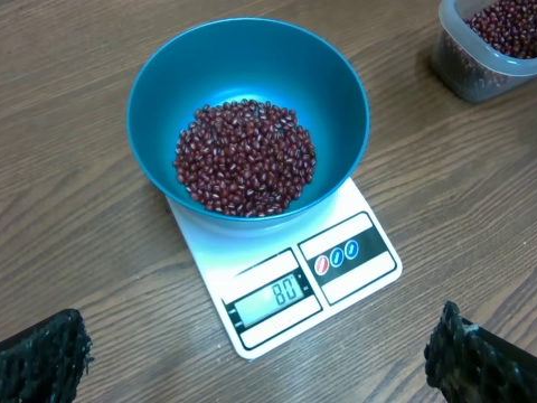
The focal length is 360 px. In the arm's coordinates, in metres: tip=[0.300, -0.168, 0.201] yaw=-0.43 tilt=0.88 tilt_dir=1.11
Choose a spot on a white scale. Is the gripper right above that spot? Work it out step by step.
White scale: pixel (290, 270)
Going straight down, the gripper lands at: (251, 354)
Gap right in the picture: about 0.029 m
Gap up in the picture: about 0.062 m
Picture right, in the arm's axes = (cos(yaw), sin(yaw)) = (cos(-0.43), sin(-0.43)) = (0.909, -0.417)
Picture up, in the arm's axes = (-sin(yaw), cos(yaw)) = (0.417, 0.909)
Move = gap right * picture right + gap up * picture up = 0.029 * (0.909, -0.417) + 0.062 * (0.417, 0.909) = (0.052, 0.044) m
Target = tip + move = (0.300, -0.168) + (0.052, 0.044) = (0.352, -0.124) m
Distance to move = sqrt(0.052^2 + 0.044^2) = 0.068 m
Lined up (within 0.02 m)? 0.068 >= 0.02, so no
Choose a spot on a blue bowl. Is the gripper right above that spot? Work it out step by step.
Blue bowl: pixel (257, 59)
Going straight down, the gripper lands at: (251, 354)
Gap right in the picture: about -0.002 m
Gap up in the picture: about 0.227 m
Picture right, in the arm's axes = (cos(yaw), sin(yaw)) = (cos(-0.43), sin(-0.43)) = (0.909, -0.417)
Picture up, in the arm's axes = (-sin(yaw), cos(yaw)) = (0.417, 0.909)
Move = gap right * picture right + gap up * picture up = -0.002 * (0.909, -0.417) + 0.227 * (0.417, 0.909) = (0.093, 0.207) m
Target = tip + move = (0.300, -0.168) + (0.093, 0.207) = (0.393, 0.039) m
Distance to move = sqrt(0.093^2 + 0.207^2) = 0.227 m
Lined up (within 0.02 m)? 0.227 >= 0.02, so no
